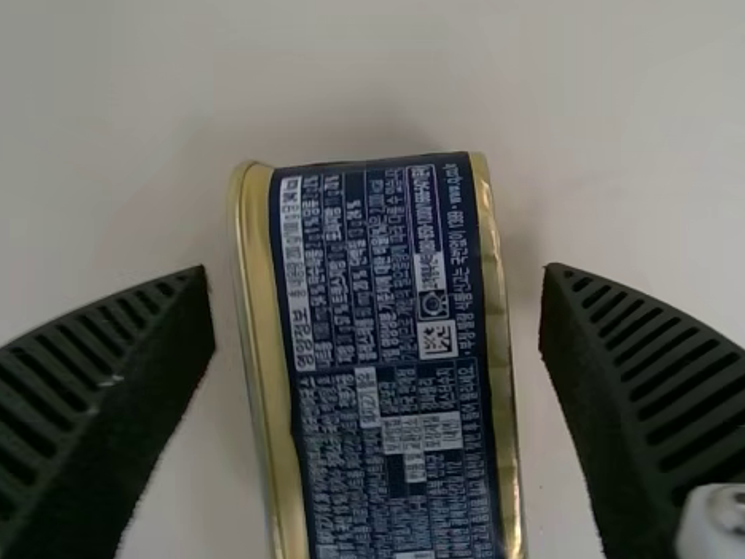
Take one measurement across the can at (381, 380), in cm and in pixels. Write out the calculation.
True size ≈ 5.5 cm
Endpoints: (250, 394), (512, 368)
Size in the image = √((512 - 250)² + (394 - 368)²) = 263 px
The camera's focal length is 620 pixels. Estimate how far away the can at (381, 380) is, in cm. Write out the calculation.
Distance = focal length × true size / size in the image = 620 × 5.5 / 263 = 13.0 cm
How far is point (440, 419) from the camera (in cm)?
13.0
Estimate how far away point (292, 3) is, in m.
0.174
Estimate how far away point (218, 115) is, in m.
0.178
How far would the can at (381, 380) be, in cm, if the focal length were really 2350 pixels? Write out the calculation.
Distance = focal length × true size / size in the image = 2350 × 5.5 / 263 = 49.1 cm
